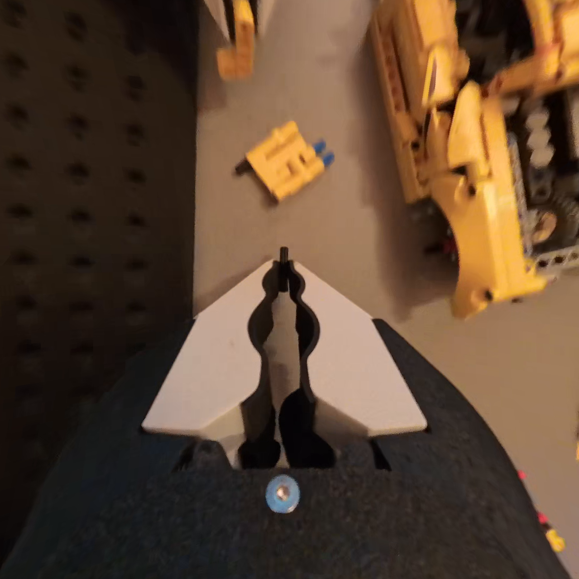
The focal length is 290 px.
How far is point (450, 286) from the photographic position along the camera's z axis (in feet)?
0.578

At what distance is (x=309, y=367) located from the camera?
0.256 feet

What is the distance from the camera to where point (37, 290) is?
13.6 cm

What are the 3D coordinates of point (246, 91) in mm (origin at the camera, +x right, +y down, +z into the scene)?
(-24, -109, 161)

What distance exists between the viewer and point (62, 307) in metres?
0.138

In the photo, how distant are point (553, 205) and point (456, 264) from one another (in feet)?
0.171

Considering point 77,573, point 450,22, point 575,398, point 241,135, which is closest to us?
point 77,573

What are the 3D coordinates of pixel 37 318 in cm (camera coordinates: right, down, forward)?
(-12.0, 1.4, 13.7)

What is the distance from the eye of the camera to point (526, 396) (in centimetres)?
18.4

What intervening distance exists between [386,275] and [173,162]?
13.2cm

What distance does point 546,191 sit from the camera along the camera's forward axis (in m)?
0.140

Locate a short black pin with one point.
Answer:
[283,257]

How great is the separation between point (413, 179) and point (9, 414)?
9.24 inches

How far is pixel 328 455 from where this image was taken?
0.168 metres

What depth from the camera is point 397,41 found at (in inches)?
5.72

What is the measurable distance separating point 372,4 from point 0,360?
0.265m

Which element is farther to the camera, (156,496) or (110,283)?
(110,283)

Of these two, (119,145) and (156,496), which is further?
(119,145)
